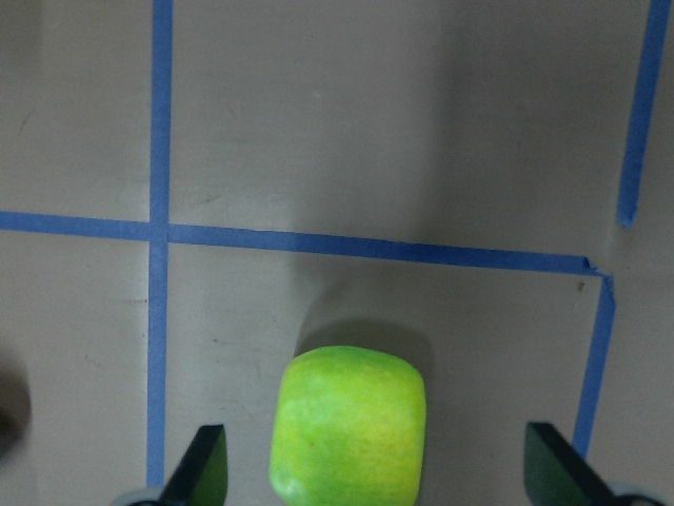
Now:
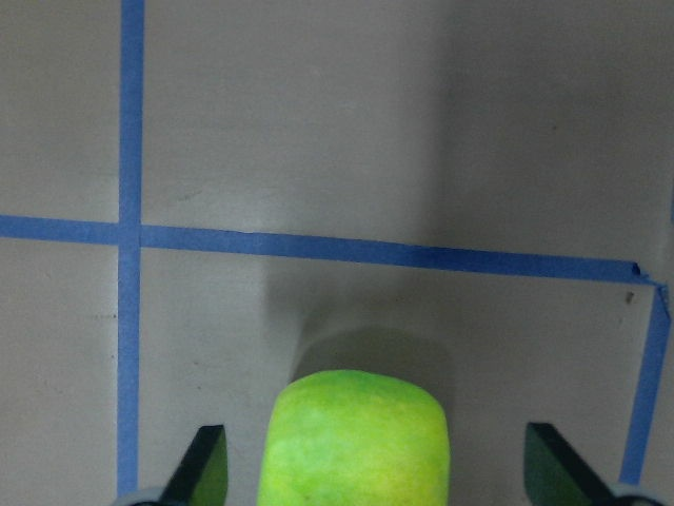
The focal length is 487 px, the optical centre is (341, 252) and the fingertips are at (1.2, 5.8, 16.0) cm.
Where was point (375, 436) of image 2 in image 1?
[366, 395]
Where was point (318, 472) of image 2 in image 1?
[321, 424]
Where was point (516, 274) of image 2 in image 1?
[486, 267]
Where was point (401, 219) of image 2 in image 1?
[391, 220]
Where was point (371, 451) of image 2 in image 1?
[362, 407]
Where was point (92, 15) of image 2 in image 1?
[127, 44]
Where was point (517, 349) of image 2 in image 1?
[485, 330]
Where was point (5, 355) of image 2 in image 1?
[51, 334]
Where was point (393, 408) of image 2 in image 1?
[380, 374]
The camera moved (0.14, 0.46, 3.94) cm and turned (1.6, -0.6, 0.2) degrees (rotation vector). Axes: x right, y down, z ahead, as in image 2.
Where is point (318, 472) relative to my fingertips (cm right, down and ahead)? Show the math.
In image 1: (321, 424)
Lens distortion: small
Corrected for the turn = (321, 424) rotated by (-1.6, 0.6, -0.2) degrees = (327, 439)
Parallax in y = 439 - 472 = -33 px
Pixels from centre = 439 - 252 = 187 px
Depth = (focal length · move down - pixels from centre · move ahead) / parallax = (487 · 0.46 - 187 · 3.94) / (-33) = (224.02 - 736.78) / (-33) = -512.76 / (-33) = 15.5 cm
Right of the camera = (x - centre x) · depth / focal length = (318 - 341) · 15.5 / 487 = -0.7 cm
Down from the camera = (y - centre y) · depth / focal length = (472 - 252) · 15.5 / 487 = 7.0 cm
From the fingertips = (right, down, depth) - fingertips = (-0.7, 7.0, 15.5) - (1.2, 5.8, 16.0) = (-1.9, 1.2, -0.5) cm
Would the fingertips close on that exact spot? maybe
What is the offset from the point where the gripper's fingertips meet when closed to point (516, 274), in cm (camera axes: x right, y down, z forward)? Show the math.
In image 1: (486, 267)
Lens distortion: small
Corrected for the turn = (486, 267) rotated by (-1.6, 0.6, -0.2) degrees = (492, 280)
Parallax in x = 492 - 516 = -24 px
Pixels from centre = 492 - 341 = 151 px
Depth = (focal length · move right - pixels from centre · move ahead) / parallax = (487 · 0.14 - 151 · 3.94) / (-24) = (68.18 - 594.94) / (-24) = -526.76 / (-24) = 21.9 cm
Right of the camera = (x - centre x) · depth / focal length = (516 - 341) · 21.9 / 487 = 7.9 cm
Down from the camera = (y - centre y) · depth / focal length = (274 - 252) · 21.9 / 487 = 1.0 cm
From the fingertips = (right, down, depth) - fingertips = (7.9, 1.0, 21.9) - (1.2, 5.8, 16.0) = (6.7, -4.8, 5.9) cm
Would the fingertips close on that exact spot? no
